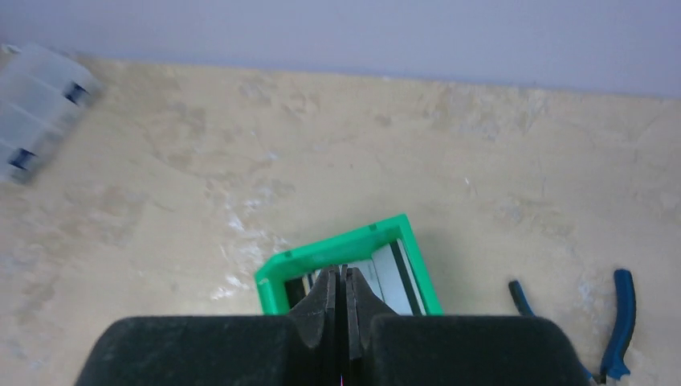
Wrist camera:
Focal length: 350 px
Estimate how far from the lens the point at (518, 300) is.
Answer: approximately 37.2 cm
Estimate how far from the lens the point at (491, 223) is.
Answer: approximately 41.1 cm
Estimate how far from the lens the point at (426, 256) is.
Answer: approximately 40.8 cm
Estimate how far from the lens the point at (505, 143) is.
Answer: approximately 44.2 cm
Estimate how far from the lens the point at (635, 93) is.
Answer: approximately 42.8 cm
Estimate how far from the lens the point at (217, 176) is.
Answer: approximately 47.7 cm
